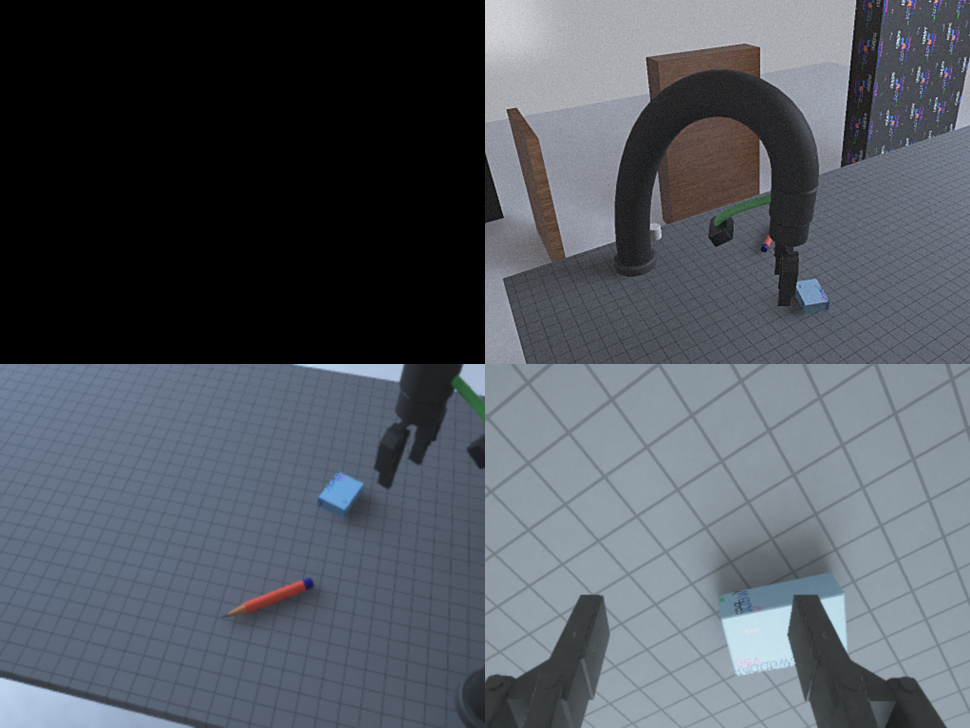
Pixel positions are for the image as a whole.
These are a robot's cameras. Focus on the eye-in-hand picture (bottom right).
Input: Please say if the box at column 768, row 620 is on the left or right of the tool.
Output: Right
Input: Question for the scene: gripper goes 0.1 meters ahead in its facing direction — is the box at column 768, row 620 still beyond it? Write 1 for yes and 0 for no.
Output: 0
